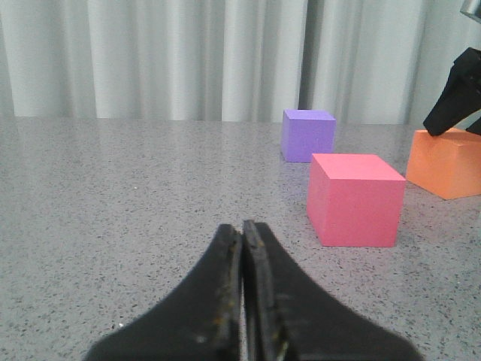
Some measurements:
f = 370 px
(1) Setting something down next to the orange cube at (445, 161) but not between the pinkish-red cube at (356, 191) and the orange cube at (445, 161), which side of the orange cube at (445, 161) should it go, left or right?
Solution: right
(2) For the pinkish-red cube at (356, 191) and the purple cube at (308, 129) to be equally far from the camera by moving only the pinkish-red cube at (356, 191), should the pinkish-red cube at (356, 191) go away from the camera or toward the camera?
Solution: away from the camera
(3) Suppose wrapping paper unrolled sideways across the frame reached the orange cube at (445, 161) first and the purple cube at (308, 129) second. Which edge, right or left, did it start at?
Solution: right
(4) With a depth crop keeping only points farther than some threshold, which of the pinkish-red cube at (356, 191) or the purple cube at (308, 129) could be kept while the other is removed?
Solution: the purple cube
